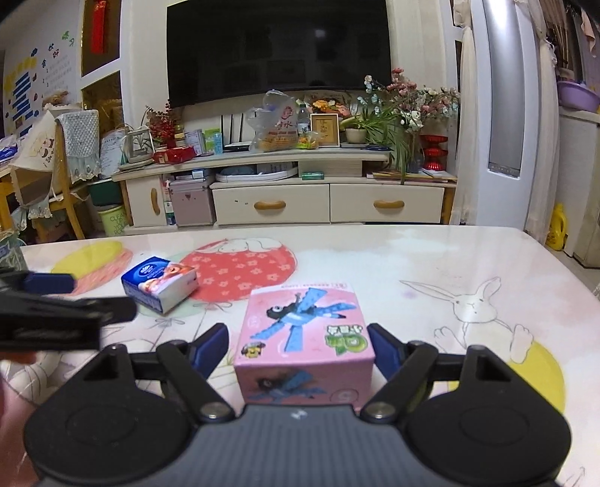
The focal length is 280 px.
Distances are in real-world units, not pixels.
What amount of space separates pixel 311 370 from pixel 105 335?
0.198 metres

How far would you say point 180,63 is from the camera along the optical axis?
106.1 centimetres

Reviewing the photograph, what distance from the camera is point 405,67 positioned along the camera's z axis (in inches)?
40.70

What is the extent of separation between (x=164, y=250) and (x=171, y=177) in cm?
98.0

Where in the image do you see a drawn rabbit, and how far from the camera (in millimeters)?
(476,306), 208 millimeters

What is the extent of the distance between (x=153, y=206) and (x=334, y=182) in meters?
0.854

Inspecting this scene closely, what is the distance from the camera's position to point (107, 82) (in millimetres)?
1123

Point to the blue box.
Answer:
(161, 282)

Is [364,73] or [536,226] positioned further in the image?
[364,73]

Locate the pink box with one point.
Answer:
(304, 338)

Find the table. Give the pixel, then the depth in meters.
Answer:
(431, 254), 0.291 meters

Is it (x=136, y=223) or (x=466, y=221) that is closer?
(x=466, y=221)

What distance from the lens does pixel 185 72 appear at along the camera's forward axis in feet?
3.575

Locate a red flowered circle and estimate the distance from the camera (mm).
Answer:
(240, 268), 289 mm

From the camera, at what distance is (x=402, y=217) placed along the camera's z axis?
1121 mm

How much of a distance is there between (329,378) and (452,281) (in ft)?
0.656

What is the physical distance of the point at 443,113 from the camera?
0.987 meters

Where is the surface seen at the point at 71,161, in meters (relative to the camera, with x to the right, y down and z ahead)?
(-1.145, -0.508, 0.996)

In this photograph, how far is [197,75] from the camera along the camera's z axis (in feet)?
3.596

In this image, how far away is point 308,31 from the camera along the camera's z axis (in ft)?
3.177

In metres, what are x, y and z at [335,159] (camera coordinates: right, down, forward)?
(0.147, -0.409, 1.061)

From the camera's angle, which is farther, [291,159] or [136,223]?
[136,223]
